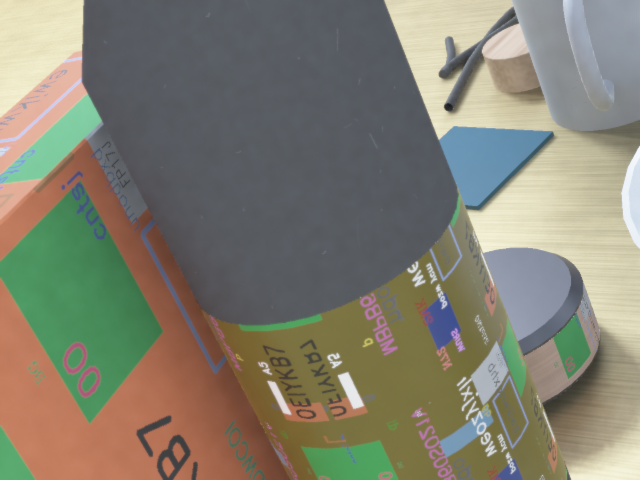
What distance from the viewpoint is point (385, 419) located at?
38.8 cm

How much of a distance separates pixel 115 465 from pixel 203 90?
121 millimetres

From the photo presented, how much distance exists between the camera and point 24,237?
0.365m

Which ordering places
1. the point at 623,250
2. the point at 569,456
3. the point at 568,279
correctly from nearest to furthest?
the point at 569,456, the point at 568,279, the point at 623,250

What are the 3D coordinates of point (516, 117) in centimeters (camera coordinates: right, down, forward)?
(11.6, -7.3, 77.8)

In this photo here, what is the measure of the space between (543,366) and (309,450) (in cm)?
16.3

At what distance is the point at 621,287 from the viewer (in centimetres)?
59.6

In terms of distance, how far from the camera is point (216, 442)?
42.9 centimetres

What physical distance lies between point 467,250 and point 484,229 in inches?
11.60

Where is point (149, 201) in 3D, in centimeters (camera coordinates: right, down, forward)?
(-4.9, -1.1, 37.5)

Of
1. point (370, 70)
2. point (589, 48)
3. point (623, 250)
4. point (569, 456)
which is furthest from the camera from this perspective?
point (589, 48)

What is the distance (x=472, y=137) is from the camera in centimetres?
77.2

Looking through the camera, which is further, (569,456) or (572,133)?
(572,133)

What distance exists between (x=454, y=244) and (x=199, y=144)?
86mm

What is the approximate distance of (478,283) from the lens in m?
0.397

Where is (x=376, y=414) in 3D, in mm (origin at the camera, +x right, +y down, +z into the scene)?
(17, 51, 387)

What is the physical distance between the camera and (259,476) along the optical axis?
0.446 m

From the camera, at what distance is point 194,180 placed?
0.353 m

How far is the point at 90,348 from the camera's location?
15.09 inches

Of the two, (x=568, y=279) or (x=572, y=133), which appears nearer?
(x=568, y=279)

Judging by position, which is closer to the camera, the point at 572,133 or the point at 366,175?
the point at 366,175

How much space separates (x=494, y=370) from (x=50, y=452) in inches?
5.31

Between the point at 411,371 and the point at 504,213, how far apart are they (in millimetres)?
320
